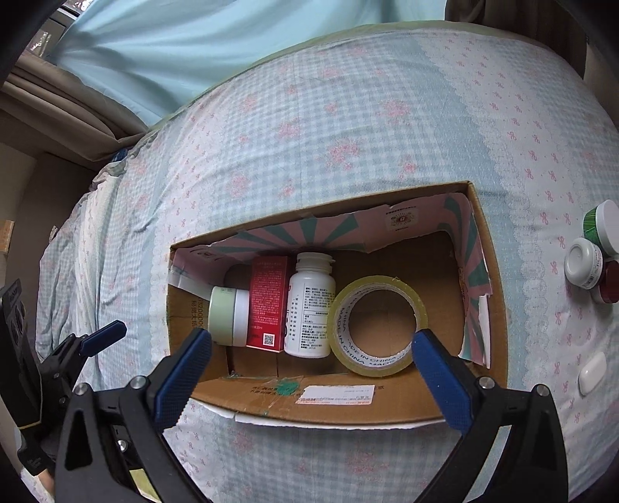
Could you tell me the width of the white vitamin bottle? 4.2 centimeters
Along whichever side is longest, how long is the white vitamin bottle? 10.6 centimeters
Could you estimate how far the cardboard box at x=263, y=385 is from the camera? 23.1 centimeters
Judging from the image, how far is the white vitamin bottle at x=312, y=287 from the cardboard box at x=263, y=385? 12.1 centimeters
